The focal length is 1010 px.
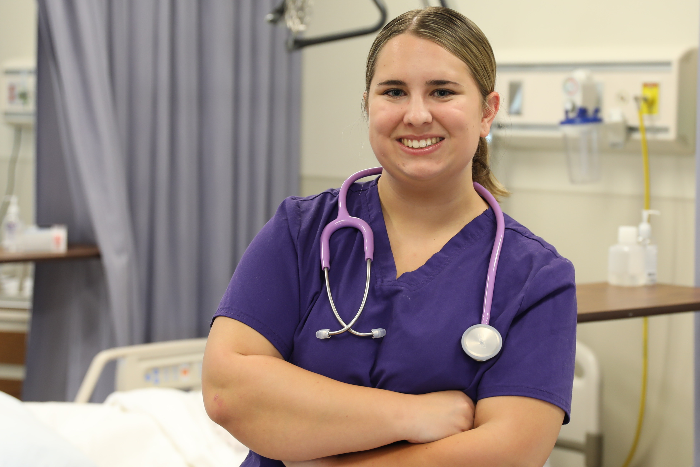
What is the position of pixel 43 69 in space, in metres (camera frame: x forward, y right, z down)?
(3.21, -0.95, -0.51)

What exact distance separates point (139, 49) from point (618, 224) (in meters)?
1.60

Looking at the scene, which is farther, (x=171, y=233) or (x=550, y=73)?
(x=171, y=233)

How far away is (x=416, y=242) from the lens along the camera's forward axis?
1298mm

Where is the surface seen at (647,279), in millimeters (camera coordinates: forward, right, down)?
(2385, 711, 111)

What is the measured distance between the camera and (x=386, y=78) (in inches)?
49.2

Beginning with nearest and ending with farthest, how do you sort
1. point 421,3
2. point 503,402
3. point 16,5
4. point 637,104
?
point 503,402 < point 637,104 < point 421,3 < point 16,5

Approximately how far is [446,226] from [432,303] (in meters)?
0.12

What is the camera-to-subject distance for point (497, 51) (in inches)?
122

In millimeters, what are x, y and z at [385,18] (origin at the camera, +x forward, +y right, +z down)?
(3012, 107, -643)

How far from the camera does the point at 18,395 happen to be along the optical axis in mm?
3564

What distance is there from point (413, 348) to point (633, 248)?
1289mm

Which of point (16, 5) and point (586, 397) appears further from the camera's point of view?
point (16, 5)

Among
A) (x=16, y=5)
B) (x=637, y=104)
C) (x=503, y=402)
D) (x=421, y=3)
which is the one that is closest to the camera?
(x=503, y=402)

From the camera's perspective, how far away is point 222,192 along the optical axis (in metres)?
3.50

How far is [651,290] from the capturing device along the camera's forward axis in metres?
2.24

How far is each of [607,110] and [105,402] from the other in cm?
165

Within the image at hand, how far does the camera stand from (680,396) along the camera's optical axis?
2.82 metres

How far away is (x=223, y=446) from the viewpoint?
2.35m

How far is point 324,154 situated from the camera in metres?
3.72

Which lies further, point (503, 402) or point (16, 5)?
point (16, 5)

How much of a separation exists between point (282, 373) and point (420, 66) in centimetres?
40

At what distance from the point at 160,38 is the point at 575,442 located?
1.81m
